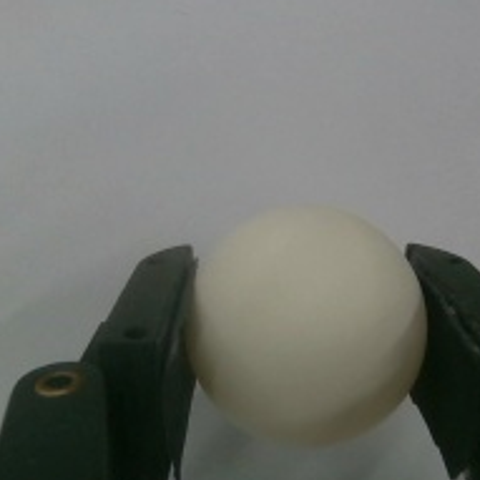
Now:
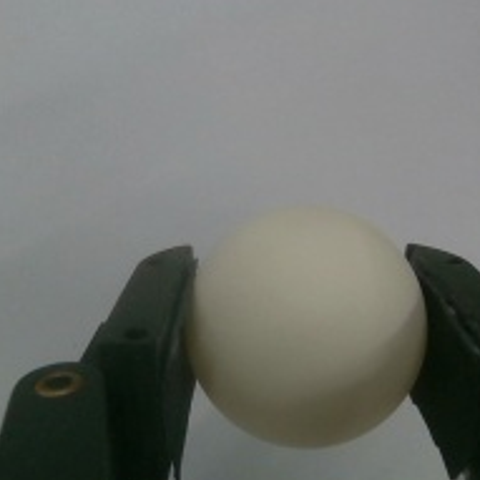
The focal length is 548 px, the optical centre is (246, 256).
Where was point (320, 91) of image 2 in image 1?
out of view
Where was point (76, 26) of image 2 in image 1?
out of view
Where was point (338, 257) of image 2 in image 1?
moved
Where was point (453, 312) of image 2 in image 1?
on the gripper
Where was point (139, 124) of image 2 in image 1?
out of view
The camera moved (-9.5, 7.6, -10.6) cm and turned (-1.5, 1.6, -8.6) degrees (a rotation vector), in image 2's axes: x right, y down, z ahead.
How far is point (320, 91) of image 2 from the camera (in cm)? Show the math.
Match in image 1: out of view, so can't triangulate
Estimated depth ~ 23.2 cm
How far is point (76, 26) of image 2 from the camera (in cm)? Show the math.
Match in image 1: out of view, so can't triangulate
Estimated depth ~ 21.8 cm
